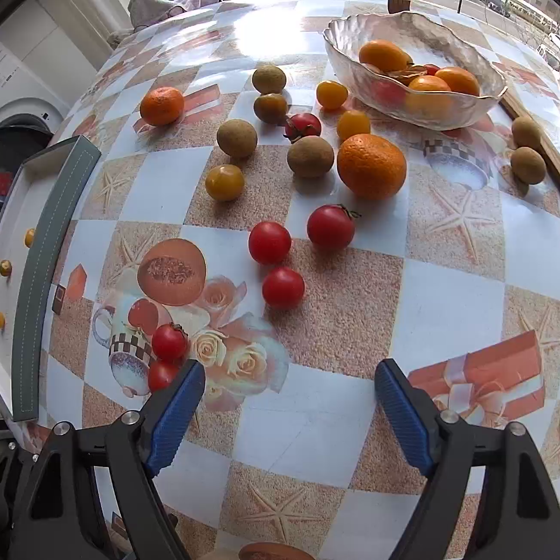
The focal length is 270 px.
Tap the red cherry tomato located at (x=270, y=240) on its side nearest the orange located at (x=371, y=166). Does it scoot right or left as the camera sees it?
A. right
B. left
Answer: B
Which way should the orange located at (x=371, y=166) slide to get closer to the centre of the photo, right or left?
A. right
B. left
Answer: B
